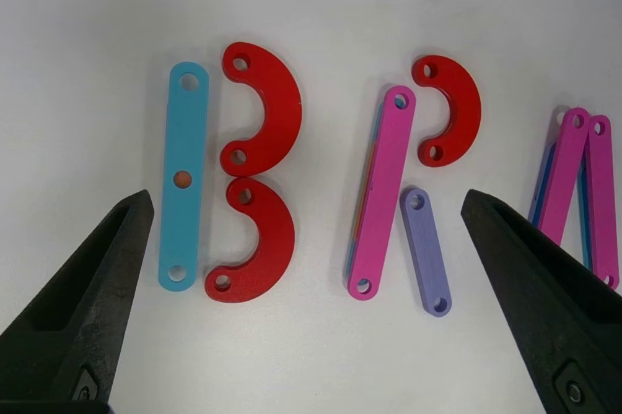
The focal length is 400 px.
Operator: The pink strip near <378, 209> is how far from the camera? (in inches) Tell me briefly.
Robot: From the lens, the pink strip near <378, 209> is about 9.5 inches away.
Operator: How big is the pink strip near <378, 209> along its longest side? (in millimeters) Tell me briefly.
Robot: Judging from the image, the pink strip near <378, 209> is about 131 millimeters long.
